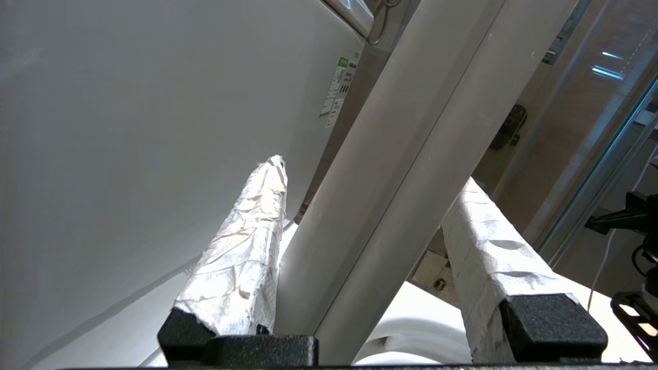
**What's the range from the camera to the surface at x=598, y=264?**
about 103.3 cm

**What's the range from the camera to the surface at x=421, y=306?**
about 44.2 cm

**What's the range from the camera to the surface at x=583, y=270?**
about 105.0 cm

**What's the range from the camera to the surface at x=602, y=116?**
about 100.2 cm

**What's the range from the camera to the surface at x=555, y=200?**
about 104.8 cm

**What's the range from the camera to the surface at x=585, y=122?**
about 105.9 cm

